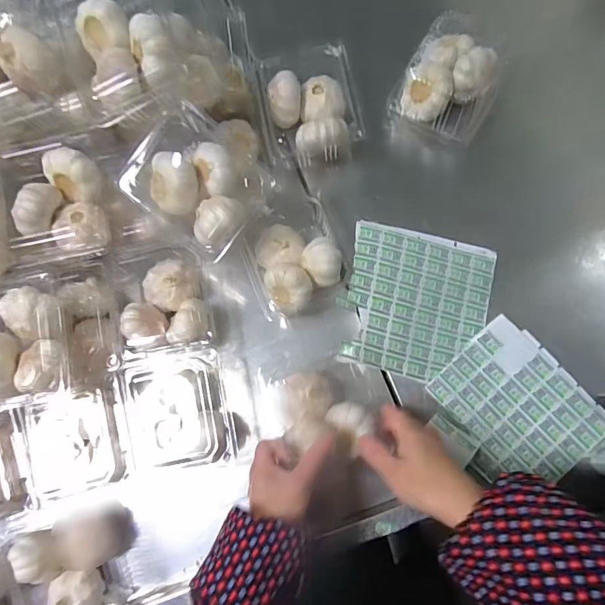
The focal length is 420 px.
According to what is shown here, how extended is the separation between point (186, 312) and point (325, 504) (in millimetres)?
274

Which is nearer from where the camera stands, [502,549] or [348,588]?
[502,549]

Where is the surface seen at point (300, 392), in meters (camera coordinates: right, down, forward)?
(-0.001, 0.099, 0.429)

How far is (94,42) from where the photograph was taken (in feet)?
1.503

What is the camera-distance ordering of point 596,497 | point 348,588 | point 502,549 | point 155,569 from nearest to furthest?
point 502,549, point 596,497, point 155,569, point 348,588

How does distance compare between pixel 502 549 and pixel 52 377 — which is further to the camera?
pixel 52 377

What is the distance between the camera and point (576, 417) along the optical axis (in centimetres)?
44.1

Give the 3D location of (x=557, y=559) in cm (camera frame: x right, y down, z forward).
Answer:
(16.2, 16.3, 23.9)

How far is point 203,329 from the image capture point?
47.1 cm

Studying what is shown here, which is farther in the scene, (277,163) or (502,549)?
(277,163)

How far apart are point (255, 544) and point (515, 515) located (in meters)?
0.194

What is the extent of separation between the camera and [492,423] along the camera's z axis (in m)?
0.444

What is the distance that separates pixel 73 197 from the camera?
0.482 meters

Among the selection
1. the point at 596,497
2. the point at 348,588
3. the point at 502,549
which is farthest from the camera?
the point at 348,588

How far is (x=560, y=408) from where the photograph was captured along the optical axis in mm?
443

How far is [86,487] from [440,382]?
1.395 ft

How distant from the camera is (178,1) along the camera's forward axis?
1.722ft

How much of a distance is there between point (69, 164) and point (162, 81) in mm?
130

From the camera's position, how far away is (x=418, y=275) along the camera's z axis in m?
0.480

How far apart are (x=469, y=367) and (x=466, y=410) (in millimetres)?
49

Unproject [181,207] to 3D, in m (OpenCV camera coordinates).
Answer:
(-0.129, -0.096, 0.469)

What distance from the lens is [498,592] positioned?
249 millimetres

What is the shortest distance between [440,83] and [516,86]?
1.383 ft
